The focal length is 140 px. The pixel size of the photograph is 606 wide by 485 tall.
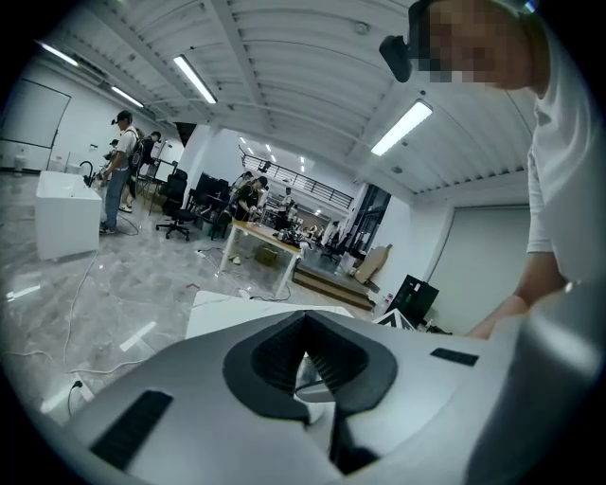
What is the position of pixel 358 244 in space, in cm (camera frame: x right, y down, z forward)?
(198.0, 13.6, 491.2)

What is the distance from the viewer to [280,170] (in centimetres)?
457.6

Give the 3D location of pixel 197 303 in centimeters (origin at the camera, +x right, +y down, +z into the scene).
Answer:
(-30.9, 18.4, 34.6)

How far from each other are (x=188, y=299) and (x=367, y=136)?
3223 millimetres

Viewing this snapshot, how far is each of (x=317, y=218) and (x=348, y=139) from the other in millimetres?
2950

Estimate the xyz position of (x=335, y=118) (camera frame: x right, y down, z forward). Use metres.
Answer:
(0.555, -2.071, 1.959)

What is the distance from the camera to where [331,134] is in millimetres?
2422

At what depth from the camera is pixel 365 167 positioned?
9.618 feet

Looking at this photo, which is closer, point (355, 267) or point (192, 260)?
point (192, 260)

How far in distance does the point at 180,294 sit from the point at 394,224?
185.22 inches

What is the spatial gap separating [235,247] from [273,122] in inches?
112.18

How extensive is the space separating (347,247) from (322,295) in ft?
9.25

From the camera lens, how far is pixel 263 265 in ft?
9.31

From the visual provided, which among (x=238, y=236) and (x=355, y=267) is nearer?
(x=238, y=236)

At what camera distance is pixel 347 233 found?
4639mm

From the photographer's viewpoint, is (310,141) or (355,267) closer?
(310,141)

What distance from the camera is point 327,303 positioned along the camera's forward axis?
2401 mm

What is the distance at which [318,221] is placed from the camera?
507.3cm

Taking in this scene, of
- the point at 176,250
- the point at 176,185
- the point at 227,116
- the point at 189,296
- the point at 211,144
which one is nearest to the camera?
the point at 189,296

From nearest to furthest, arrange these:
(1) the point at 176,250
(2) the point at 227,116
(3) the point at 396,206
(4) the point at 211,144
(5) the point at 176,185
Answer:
(1) the point at 176,250, (5) the point at 176,185, (2) the point at 227,116, (4) the point at 211,144, (3) the point at 396,206

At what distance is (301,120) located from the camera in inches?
91.43

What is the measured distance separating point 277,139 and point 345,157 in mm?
1599

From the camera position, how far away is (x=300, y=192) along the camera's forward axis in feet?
15.57
